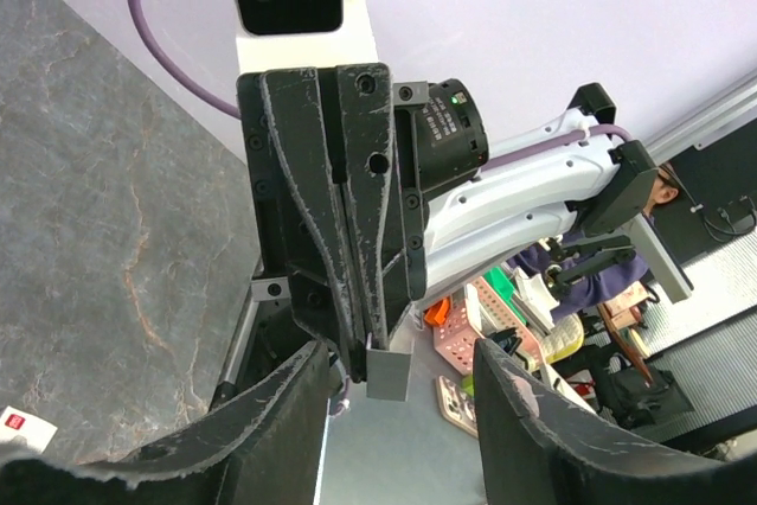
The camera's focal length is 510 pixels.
Question: Could you estimate how far the small cream staple box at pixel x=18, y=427 is from the fingertips of the gripper?
Answer: approx. 0.281 m

